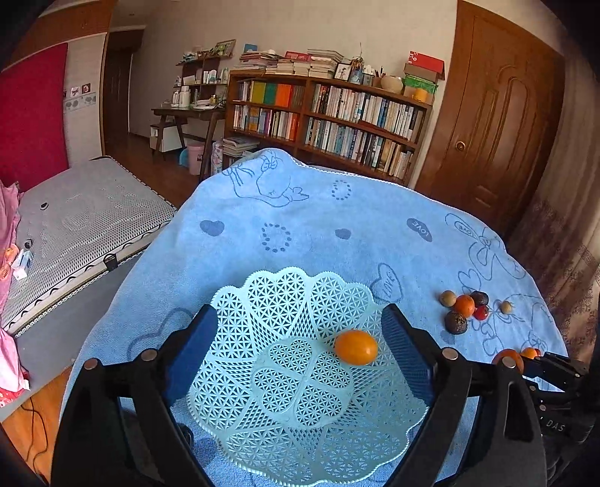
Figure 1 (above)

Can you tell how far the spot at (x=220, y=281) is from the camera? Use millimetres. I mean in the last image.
247
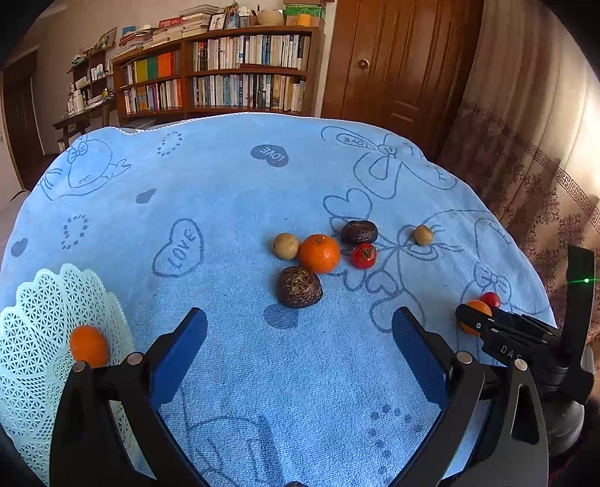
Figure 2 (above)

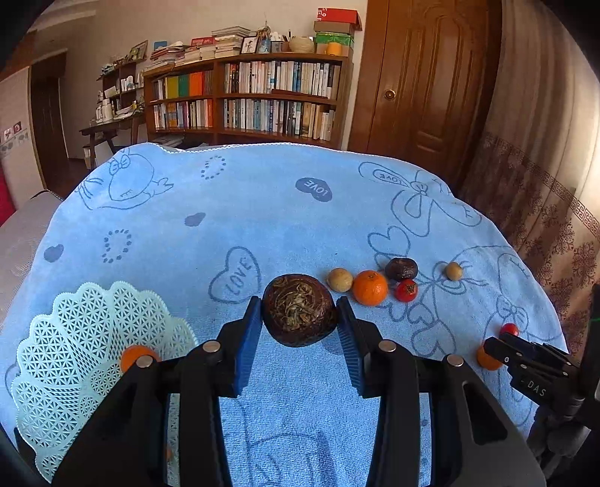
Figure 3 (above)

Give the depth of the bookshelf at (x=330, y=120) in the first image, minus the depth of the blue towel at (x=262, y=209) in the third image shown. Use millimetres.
1057
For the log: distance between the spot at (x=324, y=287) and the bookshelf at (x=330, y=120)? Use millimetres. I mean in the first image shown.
1468
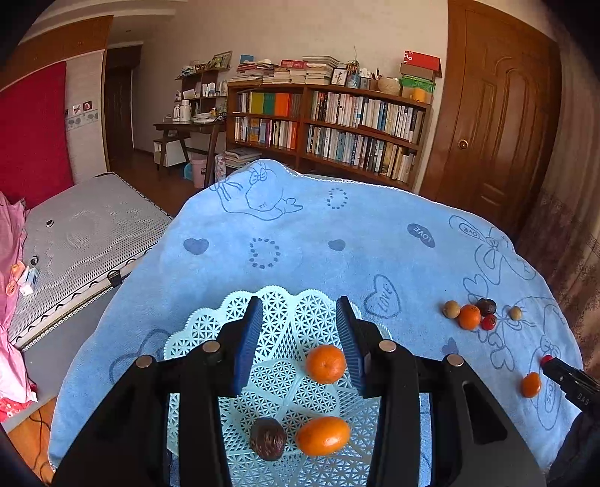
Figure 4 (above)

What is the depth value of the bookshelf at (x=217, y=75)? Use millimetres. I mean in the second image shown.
1079
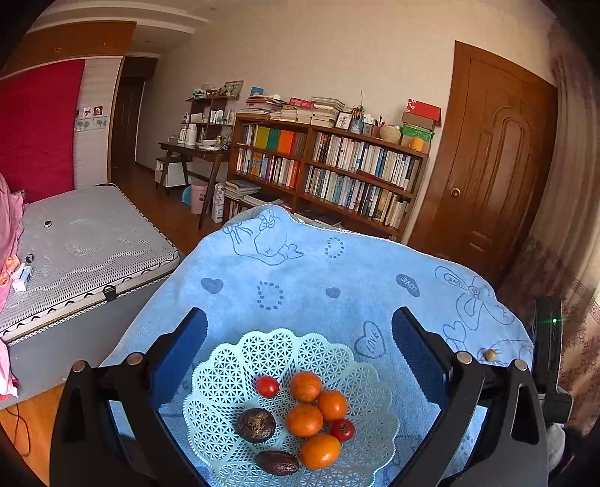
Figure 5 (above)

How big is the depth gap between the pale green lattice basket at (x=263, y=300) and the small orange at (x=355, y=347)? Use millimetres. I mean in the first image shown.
38
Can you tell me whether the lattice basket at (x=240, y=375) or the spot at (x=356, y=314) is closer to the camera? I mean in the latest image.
lattice basket at (x=240, y=375)
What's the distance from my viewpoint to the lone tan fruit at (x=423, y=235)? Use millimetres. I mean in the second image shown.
262
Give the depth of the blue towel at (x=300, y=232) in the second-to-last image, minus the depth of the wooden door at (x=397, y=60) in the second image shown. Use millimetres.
-516
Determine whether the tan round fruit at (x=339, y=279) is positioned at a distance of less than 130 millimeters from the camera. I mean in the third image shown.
no
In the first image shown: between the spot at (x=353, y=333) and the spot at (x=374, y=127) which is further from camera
spot at (x=374, y=127)
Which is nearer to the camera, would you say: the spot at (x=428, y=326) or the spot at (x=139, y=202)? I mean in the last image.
spot at (x=428, y=326)
